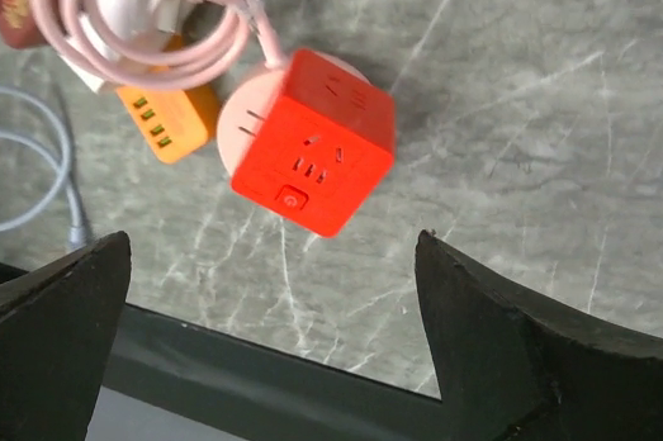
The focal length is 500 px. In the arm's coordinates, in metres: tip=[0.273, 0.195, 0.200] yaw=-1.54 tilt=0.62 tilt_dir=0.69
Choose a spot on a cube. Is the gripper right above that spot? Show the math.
Cube: at (312, 141)
Going straight down, the gripper lands at: (352, 159)
Error right in the picture ≈ -0.017 m
Error up in the picture ≈ 0.008 m
Picture right, in the arm's axes = (cos(yaw), sin(yaw)) = (cos(-1.54), sin(-1.54)) = (0.031, -1.000)
Picture up, in the arm's axes = (-sin(yaw), cos(yaw)) = (1.000, 0.031)
Move = error right × picture right + error up × picture up = -0.017 × (0.031, -1.000) + 0.008 × (1.000, 0.031) = (0.007, 0.017) m
Goal = tip + move = (0.273, 0.195) + (0.007, 0.017) = (0.280, 0.212) m
Length of the move = √(0.007² + 0.017²) = 0.018 m
Lined up (within 0.02 m)? 0.018 < 0.02, so yes
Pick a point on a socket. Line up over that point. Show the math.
Socket: at (240, 131)
Going straight down, the gripper lands at: (352, 159)
Error right in the picture ≈ -0.084 m
Error up in the picture ≈ -0.011 m, after correcting for the viewing angle (in raw pixels, the point is above the landing spot)
Picture right, in the arm's axes = (cos(yaw), sin(yaw)) = (cos(-1.54), sin(-1.54)) = (0.031, -1.000)
Picture up, in the arm's axes = (-sin(yaw), cos(yaw)) = (1.000, 0.031)
Move = error right × picture right + error up × picture up = -0.084 × (0.031, -1.000) + (-0.011) × (1.000, 0.031) = (-0.014, 0.084) m
Goal = tip + move = (0.273, 0.195) + (-0.014, 0.084) = (0.259, 0.279) m
Length of the move = √((-0.014)² + 0.084²) = 0.085 m
Lined up already (within 0.02 m)? 0.085 ≥ 0.02, so no
